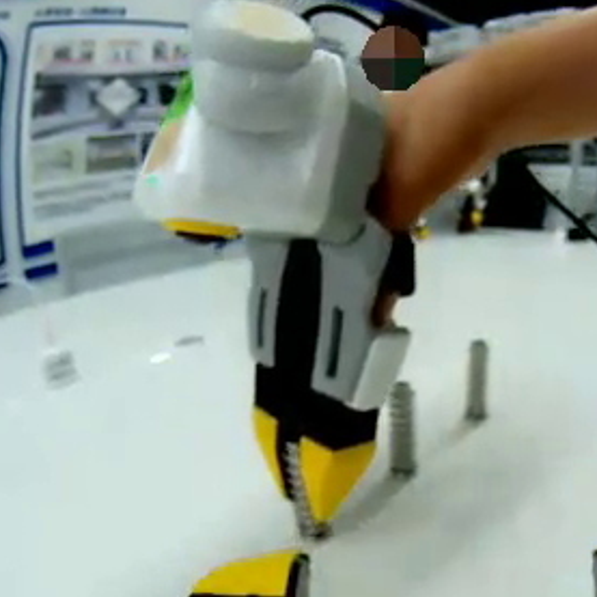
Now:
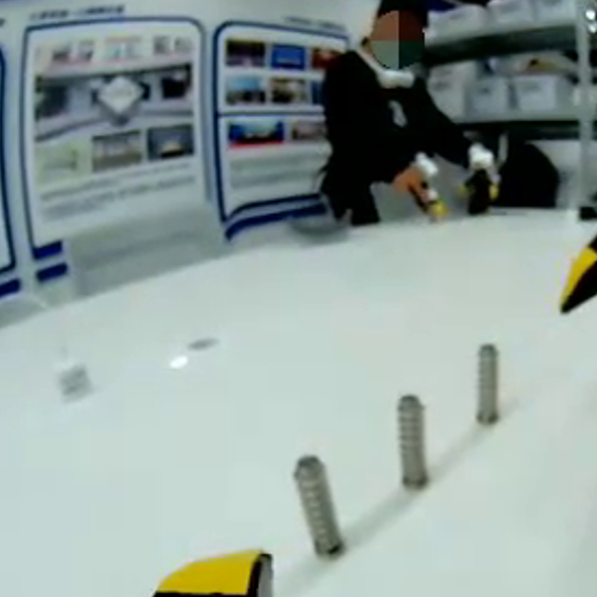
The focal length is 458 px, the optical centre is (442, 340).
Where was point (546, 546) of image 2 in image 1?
[537, 535]
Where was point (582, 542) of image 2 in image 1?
[574, 531]
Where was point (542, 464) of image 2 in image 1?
[531, 458]
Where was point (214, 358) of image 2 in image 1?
[201, 355]
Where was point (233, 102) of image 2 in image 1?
hidden
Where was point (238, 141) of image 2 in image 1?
hidden
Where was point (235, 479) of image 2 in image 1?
[221, 466]
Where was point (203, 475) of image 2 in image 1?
[188, 461]
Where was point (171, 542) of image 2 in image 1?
[152, 524]
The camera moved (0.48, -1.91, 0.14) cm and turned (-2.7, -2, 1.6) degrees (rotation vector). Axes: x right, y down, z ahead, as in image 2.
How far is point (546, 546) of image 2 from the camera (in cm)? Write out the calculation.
In image 1: (537, 535)
Lens distortion: too large to triangulate
Depth by eye ≈ 21.5 cm
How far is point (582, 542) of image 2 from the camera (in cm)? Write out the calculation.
In image 1: (574, 531)
Lens distortion: too large to triangulate
Depth by eye ≈ 21.4 cm
